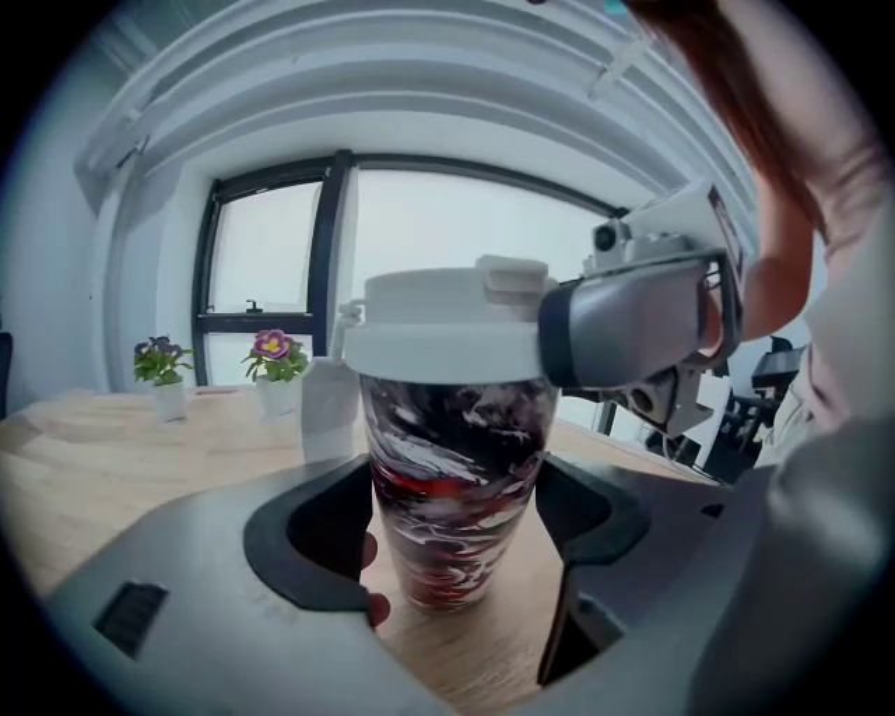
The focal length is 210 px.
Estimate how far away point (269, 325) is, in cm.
87.6
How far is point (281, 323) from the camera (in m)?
0.880
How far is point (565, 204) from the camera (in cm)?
100.1
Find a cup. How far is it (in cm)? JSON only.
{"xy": [455, 453], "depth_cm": 6.5}
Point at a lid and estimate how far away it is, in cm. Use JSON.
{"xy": [457, 334], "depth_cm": 5.6}
